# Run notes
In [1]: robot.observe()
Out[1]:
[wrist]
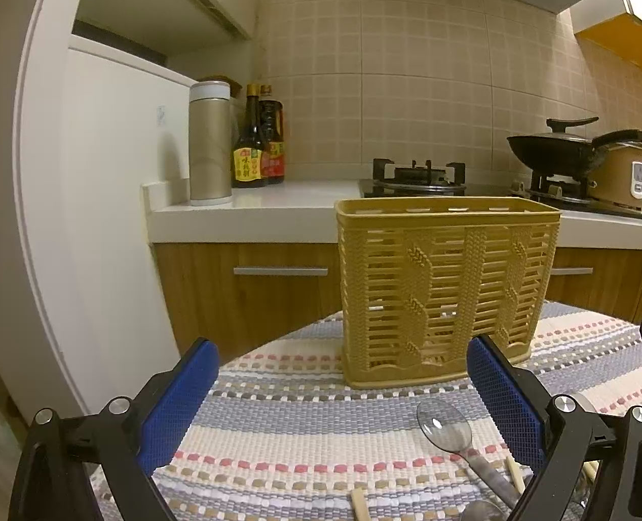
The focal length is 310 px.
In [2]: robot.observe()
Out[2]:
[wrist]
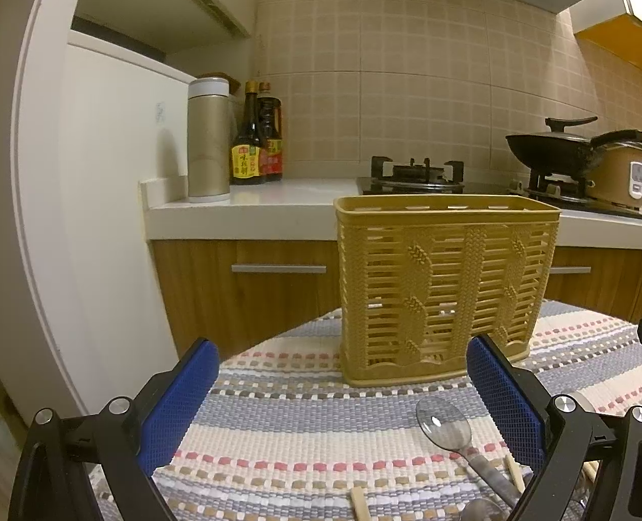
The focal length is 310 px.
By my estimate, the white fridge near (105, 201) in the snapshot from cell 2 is 0.345 metres from the camera.
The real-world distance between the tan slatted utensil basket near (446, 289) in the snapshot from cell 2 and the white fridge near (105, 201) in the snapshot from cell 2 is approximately 0.417 metres.
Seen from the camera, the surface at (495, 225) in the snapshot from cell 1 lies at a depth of 0.191 metres.
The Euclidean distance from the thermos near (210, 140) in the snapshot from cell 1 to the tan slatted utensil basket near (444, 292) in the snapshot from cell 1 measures 0.405 metres.
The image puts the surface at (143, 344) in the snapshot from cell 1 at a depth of 0.431 metres.
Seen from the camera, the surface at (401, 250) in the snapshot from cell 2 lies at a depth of 0.199 metres.
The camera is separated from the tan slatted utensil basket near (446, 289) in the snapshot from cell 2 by 0.209 metres.
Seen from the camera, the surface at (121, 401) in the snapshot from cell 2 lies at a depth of 0.065 metres.
